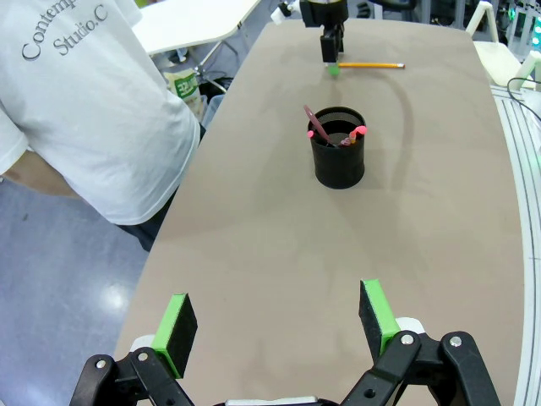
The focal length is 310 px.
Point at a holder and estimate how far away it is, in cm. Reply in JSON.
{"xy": [338, 160], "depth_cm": 42.0}
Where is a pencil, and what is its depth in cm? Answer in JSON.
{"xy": [370, 65], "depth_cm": 61.2}
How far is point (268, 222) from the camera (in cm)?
48.1
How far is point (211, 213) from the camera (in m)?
0.513
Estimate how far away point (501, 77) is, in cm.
77.7
